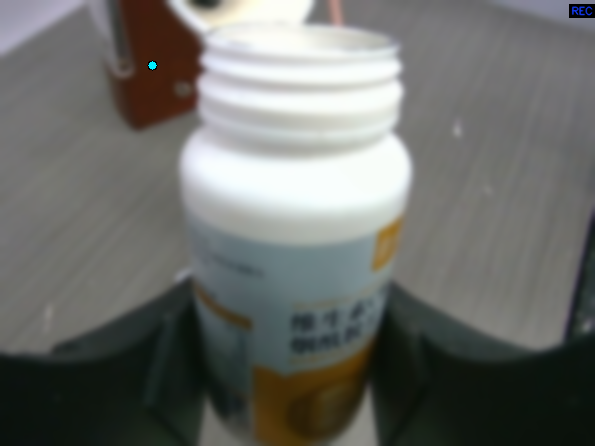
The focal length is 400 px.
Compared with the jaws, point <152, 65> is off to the left.
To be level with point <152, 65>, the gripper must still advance 0.298 m.
